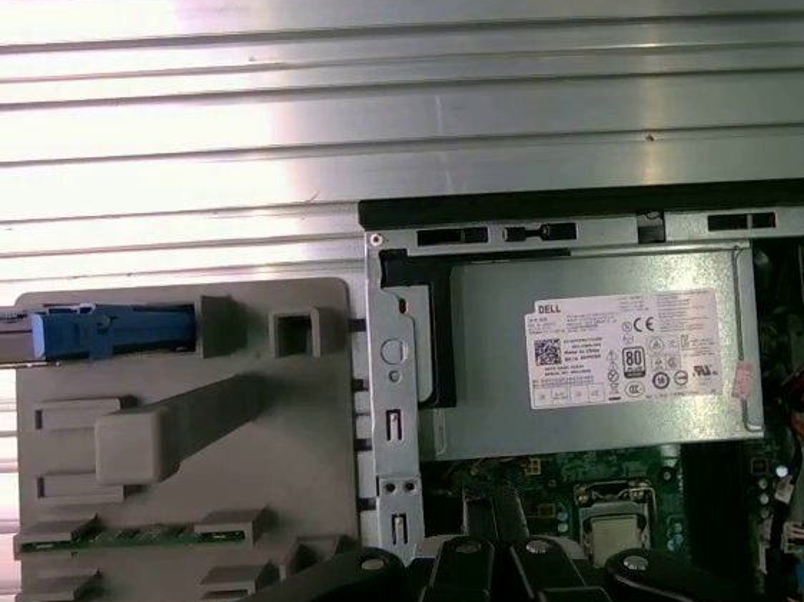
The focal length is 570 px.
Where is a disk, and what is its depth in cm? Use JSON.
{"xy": [116, 332], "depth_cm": 25.9}
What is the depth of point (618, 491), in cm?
35.8
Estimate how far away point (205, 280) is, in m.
0.38
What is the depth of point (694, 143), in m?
0.39
